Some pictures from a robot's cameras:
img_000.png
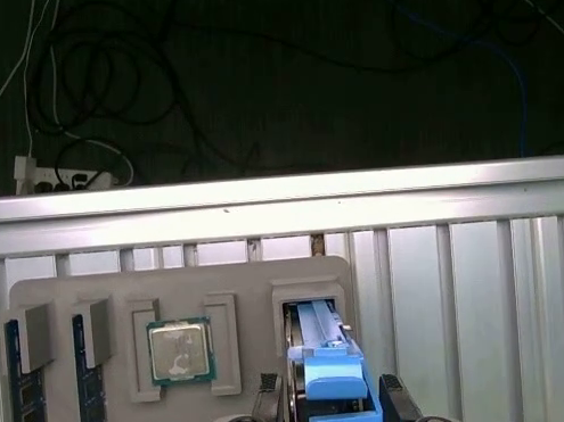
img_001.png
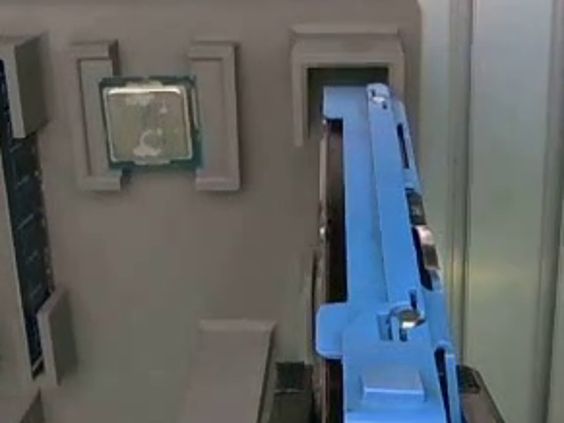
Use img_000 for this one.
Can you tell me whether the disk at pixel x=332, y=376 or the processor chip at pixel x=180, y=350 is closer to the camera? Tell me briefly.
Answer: Should be the disk.
